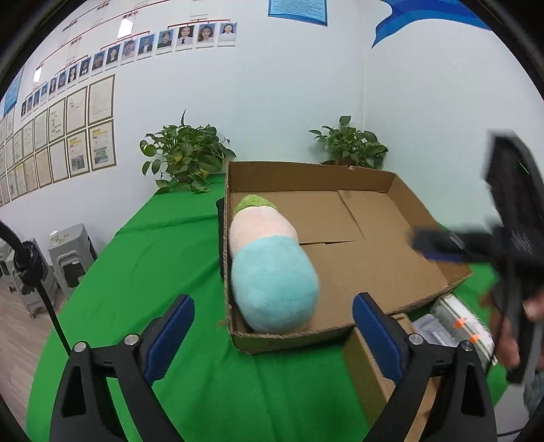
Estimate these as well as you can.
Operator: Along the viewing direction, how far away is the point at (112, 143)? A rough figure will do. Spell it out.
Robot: Ninety centimetres
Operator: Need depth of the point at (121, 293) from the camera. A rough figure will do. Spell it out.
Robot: Twenty-five centimetres
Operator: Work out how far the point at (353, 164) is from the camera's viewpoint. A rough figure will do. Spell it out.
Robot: One hundred three centimetres
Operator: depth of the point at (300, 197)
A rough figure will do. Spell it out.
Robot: Thirty-eight centimetres
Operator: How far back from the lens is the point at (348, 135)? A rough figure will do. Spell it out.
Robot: Ninety-eight centimetres
